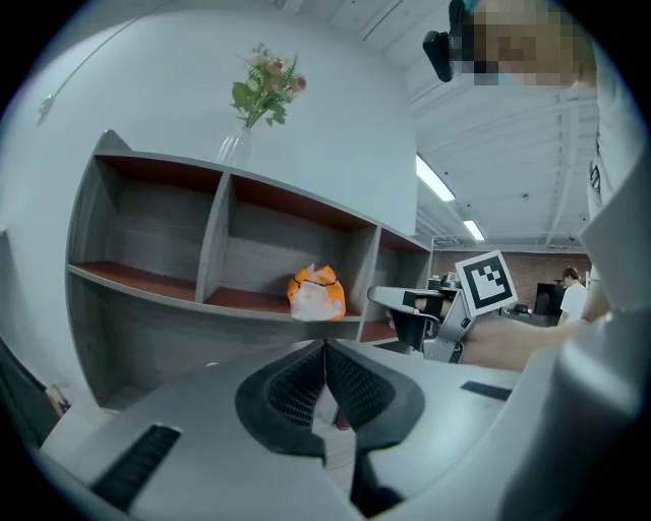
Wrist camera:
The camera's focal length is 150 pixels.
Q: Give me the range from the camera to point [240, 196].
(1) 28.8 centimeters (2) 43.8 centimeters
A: (1) 28.8 centimeters
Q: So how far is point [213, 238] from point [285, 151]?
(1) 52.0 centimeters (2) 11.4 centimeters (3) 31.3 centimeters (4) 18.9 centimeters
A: (3) 31.3 centimeters
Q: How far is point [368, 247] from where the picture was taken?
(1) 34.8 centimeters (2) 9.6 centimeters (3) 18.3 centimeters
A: (1) 34.8 centimeters
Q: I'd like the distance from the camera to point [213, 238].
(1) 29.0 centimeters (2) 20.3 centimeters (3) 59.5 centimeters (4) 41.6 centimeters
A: (2) 20.3 centimeters
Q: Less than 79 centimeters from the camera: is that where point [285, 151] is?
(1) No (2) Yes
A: (2) Yes
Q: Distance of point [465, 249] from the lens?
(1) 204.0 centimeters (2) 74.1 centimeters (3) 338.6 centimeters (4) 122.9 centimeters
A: (3) 338.6 centimeters
